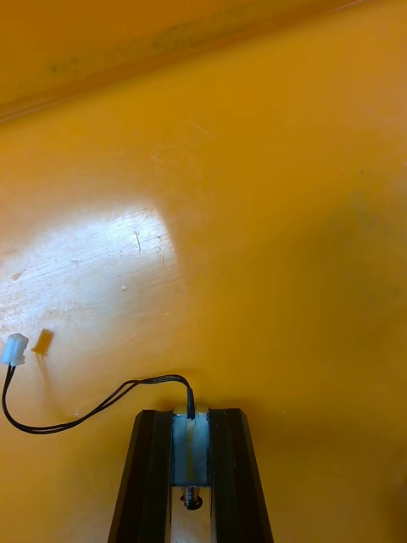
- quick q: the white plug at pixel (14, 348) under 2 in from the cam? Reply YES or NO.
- NO
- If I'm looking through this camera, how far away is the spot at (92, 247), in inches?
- about 4.3 in
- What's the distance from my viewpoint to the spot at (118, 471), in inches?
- about 4.2 in
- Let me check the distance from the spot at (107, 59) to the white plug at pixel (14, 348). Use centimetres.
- about 9.7 cm
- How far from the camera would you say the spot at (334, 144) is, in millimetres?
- about 108 mm
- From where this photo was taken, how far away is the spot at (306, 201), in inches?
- about 4.2 in
